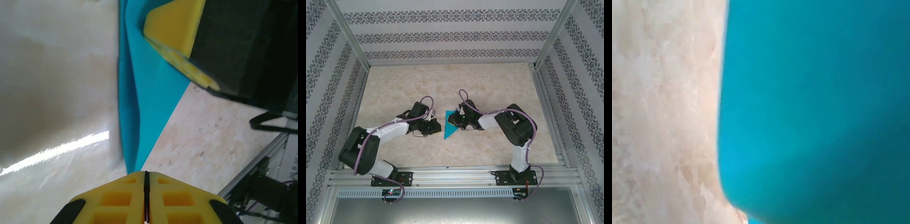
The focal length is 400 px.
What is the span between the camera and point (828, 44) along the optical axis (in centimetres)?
7.5

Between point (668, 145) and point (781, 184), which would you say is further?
point (668, 145)

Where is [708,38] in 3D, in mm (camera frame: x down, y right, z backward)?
(-21, -16, -122)

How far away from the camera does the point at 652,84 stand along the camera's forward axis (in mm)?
171

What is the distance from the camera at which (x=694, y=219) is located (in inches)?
6.28

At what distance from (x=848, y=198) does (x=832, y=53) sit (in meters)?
0.03

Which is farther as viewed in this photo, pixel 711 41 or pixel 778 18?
pixel 711 41

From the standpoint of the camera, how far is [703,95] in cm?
13.1

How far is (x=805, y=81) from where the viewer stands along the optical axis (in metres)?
0.08

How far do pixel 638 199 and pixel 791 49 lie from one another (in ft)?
0.58

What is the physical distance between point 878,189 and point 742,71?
0.05 metres

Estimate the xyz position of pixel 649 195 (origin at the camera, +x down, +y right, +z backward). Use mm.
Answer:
(44, -58, -209)

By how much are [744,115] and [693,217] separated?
7.4 cm

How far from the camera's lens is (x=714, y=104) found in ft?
0.41

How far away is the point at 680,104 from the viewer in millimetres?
149

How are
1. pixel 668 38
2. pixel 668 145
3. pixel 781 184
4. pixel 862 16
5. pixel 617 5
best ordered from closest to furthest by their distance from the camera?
pixel 862 16, pixel 781 184, pixel 668 38, pixel 668 145, pixel 617 5

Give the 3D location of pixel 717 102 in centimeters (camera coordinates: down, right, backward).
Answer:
(-0.3, -1.3, -12.3)

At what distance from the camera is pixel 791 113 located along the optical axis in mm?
87

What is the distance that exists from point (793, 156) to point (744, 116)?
0.02 metres

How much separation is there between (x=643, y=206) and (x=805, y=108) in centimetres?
16.8

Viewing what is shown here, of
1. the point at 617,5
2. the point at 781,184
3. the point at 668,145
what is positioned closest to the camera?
the point at 781,184

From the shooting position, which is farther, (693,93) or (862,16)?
(693,93)

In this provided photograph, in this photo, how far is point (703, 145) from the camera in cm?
13.9
